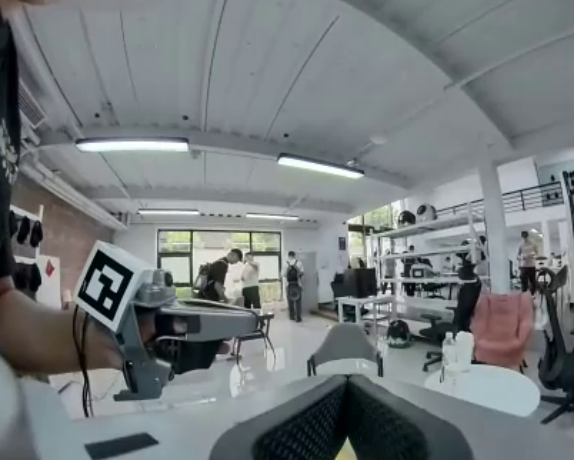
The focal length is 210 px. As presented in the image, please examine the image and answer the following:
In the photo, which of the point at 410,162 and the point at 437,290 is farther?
the point at 437,290

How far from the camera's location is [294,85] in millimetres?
1911

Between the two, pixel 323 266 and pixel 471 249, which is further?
pixel 323 266

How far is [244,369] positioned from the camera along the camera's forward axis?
106.99 inches

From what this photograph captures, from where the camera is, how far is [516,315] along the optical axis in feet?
4.304

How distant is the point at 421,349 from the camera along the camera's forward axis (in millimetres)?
2277

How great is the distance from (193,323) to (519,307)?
281.9 centimetres

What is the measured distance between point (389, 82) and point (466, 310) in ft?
7.653

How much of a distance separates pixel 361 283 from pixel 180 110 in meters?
3.258

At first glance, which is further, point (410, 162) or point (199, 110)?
point (410, 162)

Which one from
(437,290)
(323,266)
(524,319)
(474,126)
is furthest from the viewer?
(323,266)

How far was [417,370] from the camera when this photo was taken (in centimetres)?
177.4

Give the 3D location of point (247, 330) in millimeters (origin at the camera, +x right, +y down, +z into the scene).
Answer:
(-46, 106, 222)

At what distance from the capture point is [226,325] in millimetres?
215

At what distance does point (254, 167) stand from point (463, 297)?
135.04 inches

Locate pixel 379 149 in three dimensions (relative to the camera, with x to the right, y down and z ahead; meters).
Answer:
(1.231, -1.183, 2.829)

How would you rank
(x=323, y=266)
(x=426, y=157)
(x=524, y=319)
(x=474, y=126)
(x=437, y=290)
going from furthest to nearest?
(x=323, y=266) → (x=437, y=290) → (x=426, y=157) → (x=474, y=126) → (x=524, y=319)

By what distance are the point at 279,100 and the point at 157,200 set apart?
11.049 ft

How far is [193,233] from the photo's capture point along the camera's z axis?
5796 mm

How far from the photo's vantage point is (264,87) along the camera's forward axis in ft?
6.435

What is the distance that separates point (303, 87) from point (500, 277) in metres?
3.194

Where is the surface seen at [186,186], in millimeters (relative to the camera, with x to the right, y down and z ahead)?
(-1941, -857, 4245)

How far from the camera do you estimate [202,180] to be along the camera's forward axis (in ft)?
13.218
